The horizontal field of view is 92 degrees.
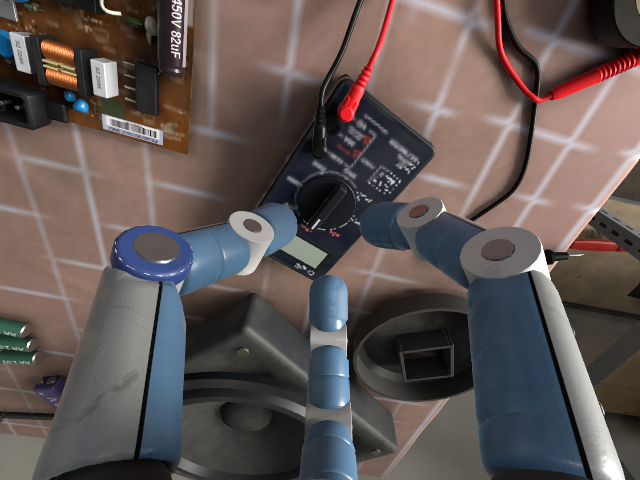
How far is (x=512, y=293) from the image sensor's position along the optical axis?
6.4 centimetres

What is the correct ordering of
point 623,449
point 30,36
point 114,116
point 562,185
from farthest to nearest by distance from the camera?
point 623,449 → point 562,185 → point 114,116 → point 30,36

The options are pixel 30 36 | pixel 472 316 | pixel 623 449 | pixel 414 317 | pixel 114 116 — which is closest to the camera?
pixel 472 316

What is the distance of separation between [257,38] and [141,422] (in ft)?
0.615

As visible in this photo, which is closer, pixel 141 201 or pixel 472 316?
pixel 472 316

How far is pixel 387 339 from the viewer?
303 mm

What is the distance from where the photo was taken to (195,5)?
0.161 m

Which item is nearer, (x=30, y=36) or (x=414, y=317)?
(x=30, y=36)

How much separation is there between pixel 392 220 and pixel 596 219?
3.084 ft

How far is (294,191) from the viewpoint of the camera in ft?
0.642

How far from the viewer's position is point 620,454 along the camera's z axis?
0.695 m

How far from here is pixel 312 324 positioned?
0.463 feet

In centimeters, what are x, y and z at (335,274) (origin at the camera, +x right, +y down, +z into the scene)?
(1.3, 2.9, 26.4)

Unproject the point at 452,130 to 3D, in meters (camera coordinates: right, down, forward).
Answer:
(0.084, -0.070, 0.197)

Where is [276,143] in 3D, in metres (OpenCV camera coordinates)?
(-0.029, -0.064, 0.204)

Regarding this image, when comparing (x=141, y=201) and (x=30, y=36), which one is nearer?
(x=30, y=36)

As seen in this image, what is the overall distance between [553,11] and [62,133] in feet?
0.982

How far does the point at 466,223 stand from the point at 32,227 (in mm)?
312

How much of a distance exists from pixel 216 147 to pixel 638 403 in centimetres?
108.3

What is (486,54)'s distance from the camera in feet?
0.570

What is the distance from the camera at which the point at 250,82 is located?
0.604 ft

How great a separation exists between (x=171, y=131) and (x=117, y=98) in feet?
0.111

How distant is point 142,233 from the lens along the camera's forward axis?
7.7 centimetres
